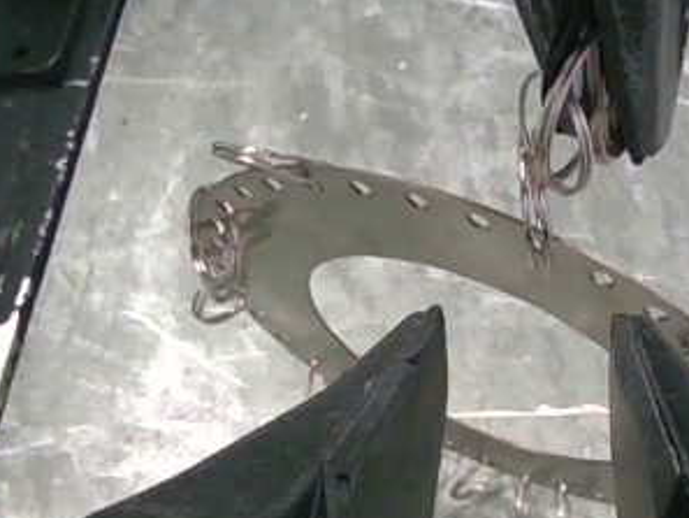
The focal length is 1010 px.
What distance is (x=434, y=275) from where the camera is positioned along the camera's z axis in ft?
1.150

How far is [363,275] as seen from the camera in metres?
0.355

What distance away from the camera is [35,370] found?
354 mm

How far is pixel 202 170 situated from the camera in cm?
38.9

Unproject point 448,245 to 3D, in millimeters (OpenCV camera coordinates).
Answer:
(19, -3, 181)

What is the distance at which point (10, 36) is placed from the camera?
428 mm

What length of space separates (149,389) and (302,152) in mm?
103

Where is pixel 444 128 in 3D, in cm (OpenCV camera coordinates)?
(3.9, -5.0, 38.4)

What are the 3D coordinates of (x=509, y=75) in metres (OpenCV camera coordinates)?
(0.065, -0.073, 0.394)

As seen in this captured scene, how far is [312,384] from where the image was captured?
13.18 inches

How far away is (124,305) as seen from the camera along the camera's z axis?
363 millimetres

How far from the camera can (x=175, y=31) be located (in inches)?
17.01

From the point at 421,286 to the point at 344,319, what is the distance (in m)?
0.028

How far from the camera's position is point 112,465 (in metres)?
0.331

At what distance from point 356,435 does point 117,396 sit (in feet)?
0.844
